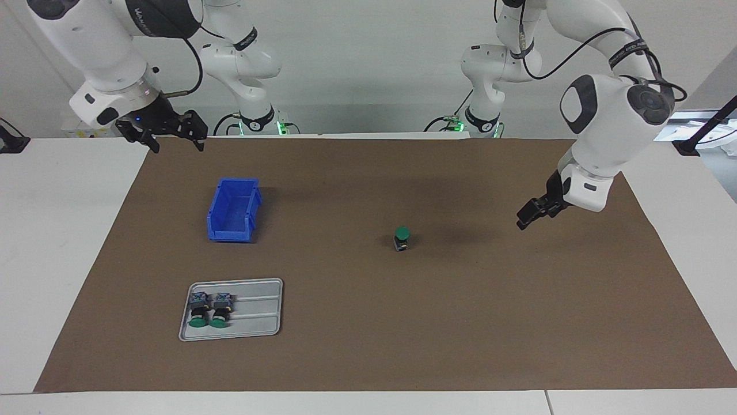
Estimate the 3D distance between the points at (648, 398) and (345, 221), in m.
0.83
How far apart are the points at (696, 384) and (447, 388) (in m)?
0.57
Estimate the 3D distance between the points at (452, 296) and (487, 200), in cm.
34.2
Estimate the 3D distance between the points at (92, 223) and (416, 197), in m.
0.95
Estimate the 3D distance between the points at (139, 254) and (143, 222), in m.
0.11
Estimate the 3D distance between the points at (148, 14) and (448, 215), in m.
0.84
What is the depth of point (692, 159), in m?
1.23
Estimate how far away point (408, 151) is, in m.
1.21
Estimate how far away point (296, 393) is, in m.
0.78
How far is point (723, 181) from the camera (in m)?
1.17
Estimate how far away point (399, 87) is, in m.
1.83
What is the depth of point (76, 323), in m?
0.86
